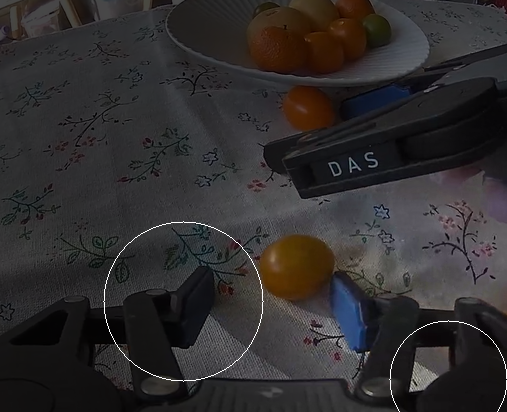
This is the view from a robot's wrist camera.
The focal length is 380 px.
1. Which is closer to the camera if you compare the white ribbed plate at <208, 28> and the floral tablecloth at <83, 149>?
That's the floral tablecloth.
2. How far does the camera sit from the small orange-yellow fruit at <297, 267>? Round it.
Somewhere near 15 centimetres.
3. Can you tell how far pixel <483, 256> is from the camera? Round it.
Around 18 centimetres.
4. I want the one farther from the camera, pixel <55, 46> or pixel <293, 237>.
That would be pixel <55, 46>.
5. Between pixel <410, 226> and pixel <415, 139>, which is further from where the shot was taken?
That would be pixel <410, 226>.
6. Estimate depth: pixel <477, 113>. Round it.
It's about 9 centimetres away.
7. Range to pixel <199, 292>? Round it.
It's 12 centimetres away.
